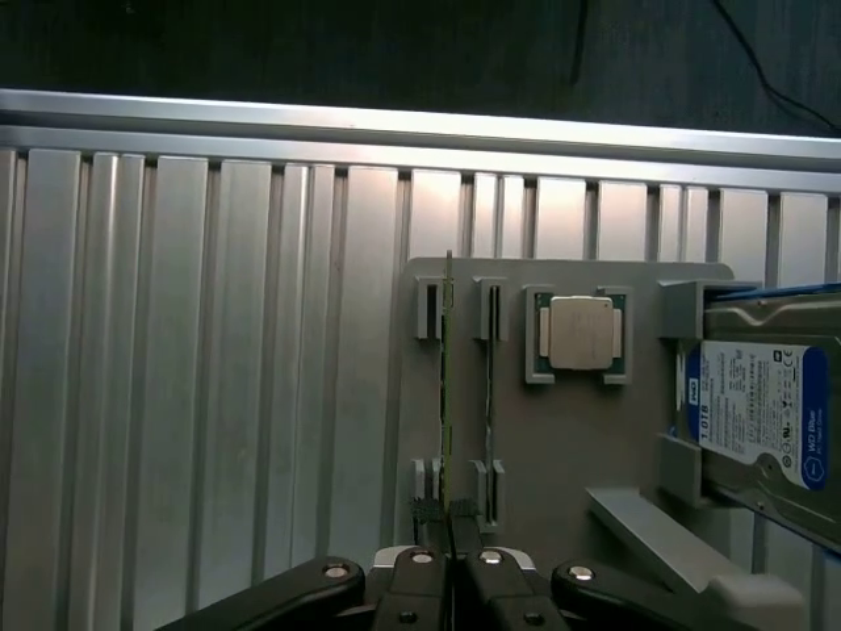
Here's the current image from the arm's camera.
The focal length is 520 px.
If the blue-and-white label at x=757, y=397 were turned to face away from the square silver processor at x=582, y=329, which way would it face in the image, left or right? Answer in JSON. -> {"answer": "right"}
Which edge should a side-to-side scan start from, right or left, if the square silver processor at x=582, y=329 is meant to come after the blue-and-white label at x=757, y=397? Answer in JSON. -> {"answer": "right"}
